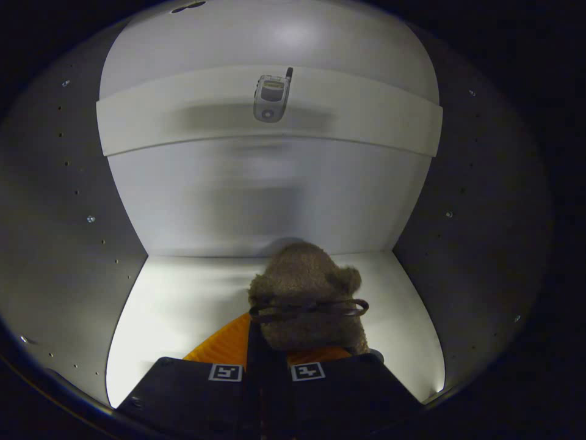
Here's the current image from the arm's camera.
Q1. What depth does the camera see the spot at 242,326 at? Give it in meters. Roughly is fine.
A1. 0.10 m.

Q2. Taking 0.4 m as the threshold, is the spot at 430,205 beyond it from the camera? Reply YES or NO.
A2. NO

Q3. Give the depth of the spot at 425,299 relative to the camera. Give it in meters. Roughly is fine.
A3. It's roughly 0.18 m from the lens.

